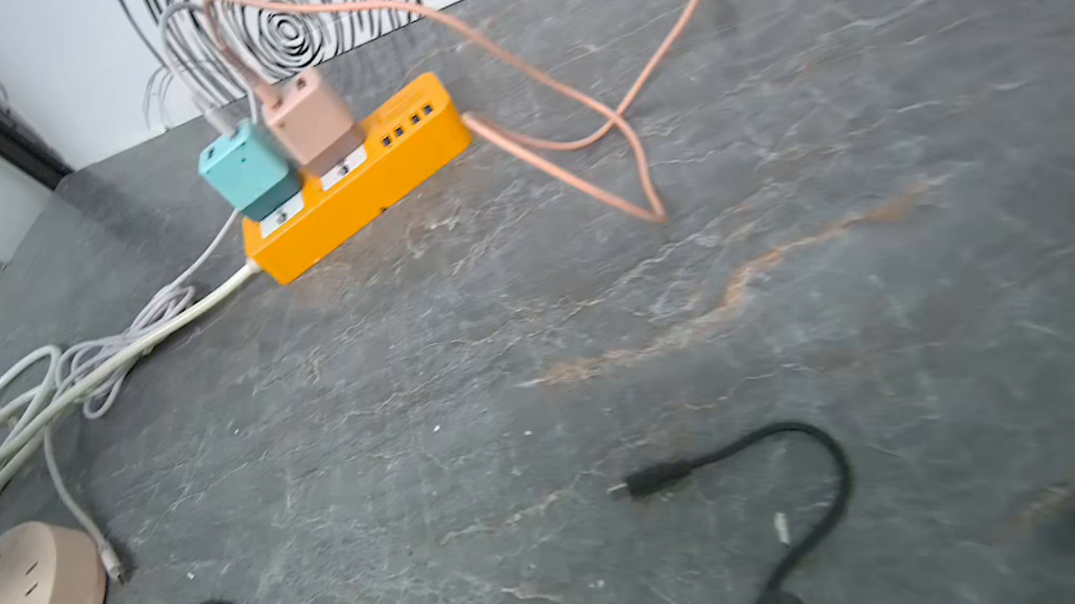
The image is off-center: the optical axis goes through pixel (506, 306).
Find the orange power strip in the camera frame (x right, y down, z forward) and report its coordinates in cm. (-8.2, -7.4, 33.7)
